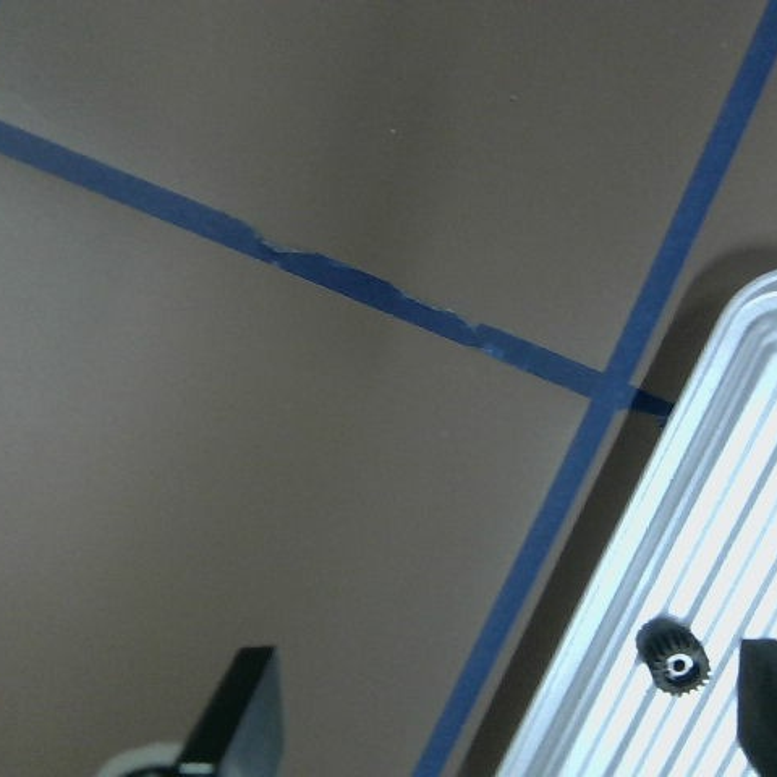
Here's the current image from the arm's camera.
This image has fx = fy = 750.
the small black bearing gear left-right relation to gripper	right
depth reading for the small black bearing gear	0.26 m
